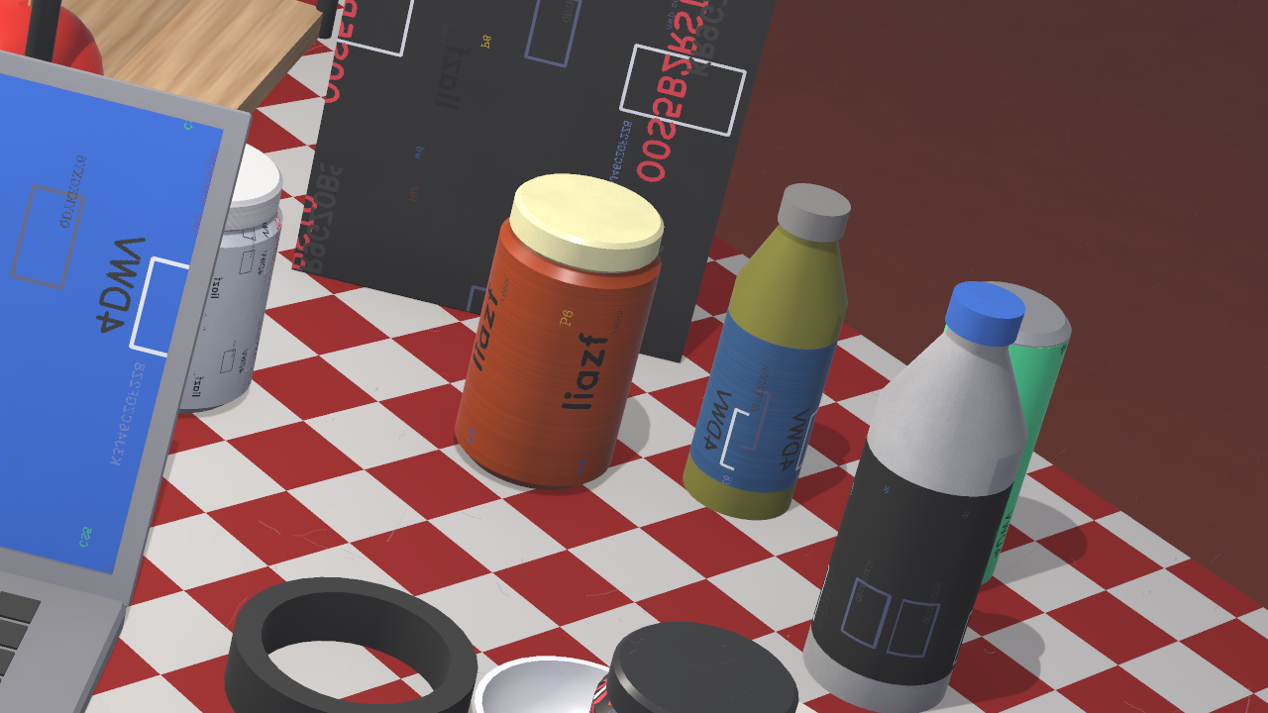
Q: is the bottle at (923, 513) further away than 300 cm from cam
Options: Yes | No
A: No
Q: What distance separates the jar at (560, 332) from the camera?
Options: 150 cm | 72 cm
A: 150 cm
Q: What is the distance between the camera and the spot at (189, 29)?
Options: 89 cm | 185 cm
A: 185 cm
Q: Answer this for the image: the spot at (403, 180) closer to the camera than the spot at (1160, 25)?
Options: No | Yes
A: Yes
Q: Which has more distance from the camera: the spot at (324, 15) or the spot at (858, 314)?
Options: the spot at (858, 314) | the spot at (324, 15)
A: the spot at (858, 314)
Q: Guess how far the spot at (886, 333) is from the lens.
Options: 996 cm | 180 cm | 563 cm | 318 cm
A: 318 cm
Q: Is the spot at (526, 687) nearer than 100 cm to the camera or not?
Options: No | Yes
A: No
